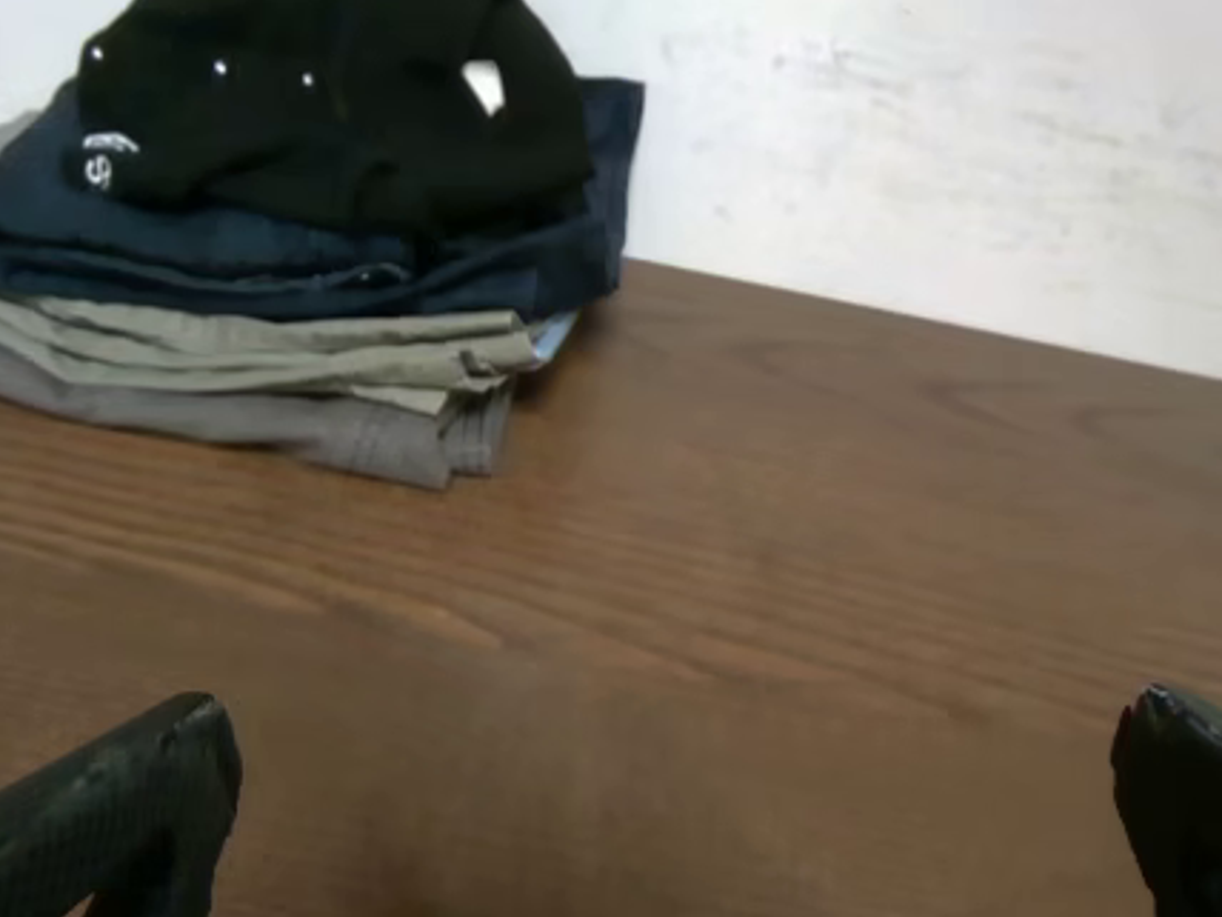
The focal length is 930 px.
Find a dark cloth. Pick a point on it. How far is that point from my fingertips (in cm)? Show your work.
Where the fingertips would meet: at (672, 738), depth ≈ 9.5 cm
Dark cloth: at (278, 89), depth ≈ 40.1 cm
Forward = object depth − fingertip depth = 40.1 − 9.5 = 30.6 cm
Right of the fingertips ≈ -17.4 cm
Down from the fingertips ≈ -17.3 cm
Distance = √(forward² + right² + down²) = √(30.6² + (-17.4)² + (-17.3)²) = 39.2 cm
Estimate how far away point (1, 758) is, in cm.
24.5
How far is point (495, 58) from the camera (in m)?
0.43
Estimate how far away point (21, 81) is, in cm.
56.4
